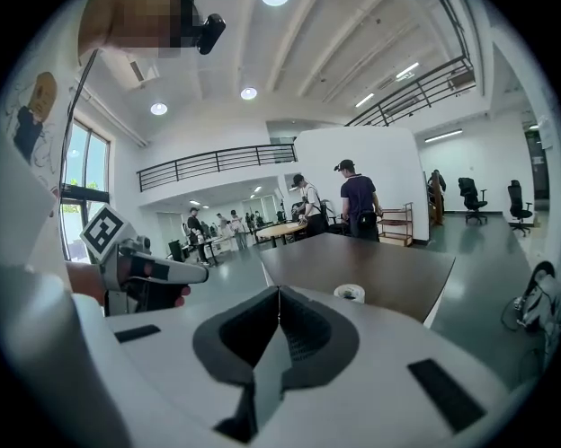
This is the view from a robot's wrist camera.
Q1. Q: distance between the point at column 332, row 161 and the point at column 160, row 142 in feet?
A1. 20.3 feet

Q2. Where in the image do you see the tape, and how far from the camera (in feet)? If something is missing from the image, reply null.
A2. column 349, row 293, 1.5 feet

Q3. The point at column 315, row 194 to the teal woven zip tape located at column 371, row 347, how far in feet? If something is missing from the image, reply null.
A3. null

